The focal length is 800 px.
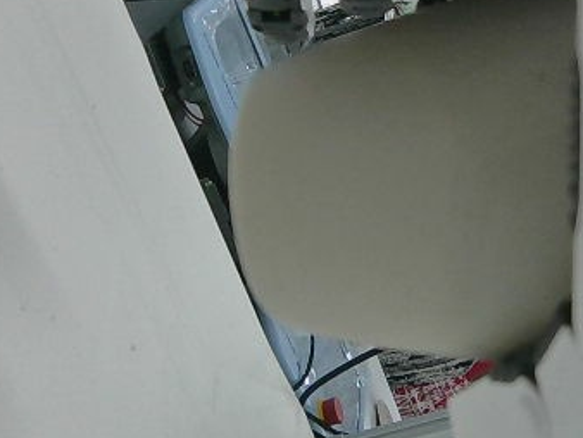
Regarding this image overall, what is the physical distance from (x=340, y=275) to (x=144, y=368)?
33.3 centimetres

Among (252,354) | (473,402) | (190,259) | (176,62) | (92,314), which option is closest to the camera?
(473,402)

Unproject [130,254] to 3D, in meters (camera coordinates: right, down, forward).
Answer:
(-0.088, 0.019, 0.451)

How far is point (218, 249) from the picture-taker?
0.58 m

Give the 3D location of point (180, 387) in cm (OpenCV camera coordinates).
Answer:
(-6.2, 9.4, 46.1)

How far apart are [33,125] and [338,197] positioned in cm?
31.5

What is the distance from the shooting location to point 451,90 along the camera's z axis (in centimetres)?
10.1

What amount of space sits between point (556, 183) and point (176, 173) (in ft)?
1.53

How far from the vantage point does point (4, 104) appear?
377 millimetres

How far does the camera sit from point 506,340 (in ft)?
0.35

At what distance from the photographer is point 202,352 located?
0.50 meters

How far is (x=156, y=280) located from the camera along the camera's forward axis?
0.47 metres

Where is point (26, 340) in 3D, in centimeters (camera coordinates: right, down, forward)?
(-10.8, 5.0, 34.4)

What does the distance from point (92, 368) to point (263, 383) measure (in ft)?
0.72

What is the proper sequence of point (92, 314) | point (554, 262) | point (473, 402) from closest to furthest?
1. point (554, 262)
2. point (473, 402)
3. point (92, 314)

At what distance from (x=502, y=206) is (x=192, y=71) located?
1.845ft

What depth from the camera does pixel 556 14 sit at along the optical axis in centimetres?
9.8

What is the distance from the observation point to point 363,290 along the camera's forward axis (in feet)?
0.37

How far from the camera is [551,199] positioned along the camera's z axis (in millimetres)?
97

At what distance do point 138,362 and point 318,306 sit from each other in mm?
325

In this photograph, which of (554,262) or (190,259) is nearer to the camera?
(554,262)

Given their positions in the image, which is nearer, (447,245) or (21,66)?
(447,245)

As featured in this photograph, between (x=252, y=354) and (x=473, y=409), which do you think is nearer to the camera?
(x=473, y=409)
